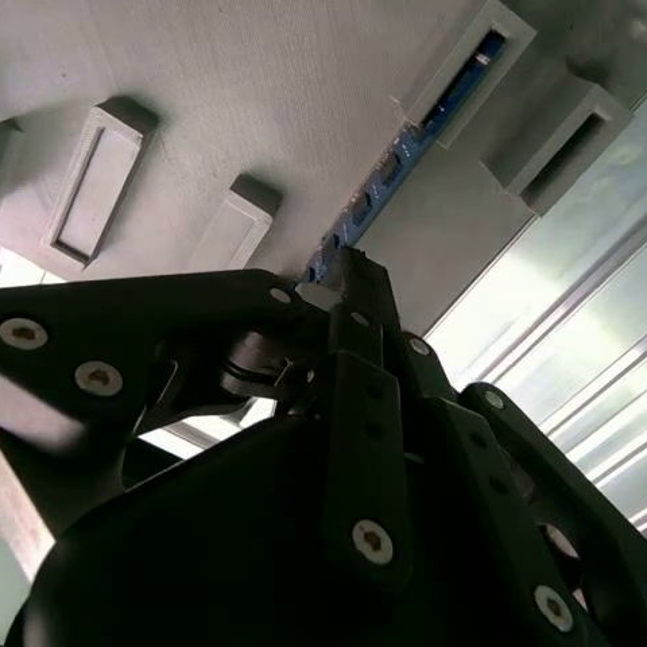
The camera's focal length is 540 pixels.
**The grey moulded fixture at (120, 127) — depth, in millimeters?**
~163 mm.

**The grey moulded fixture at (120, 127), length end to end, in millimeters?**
~59 mm.

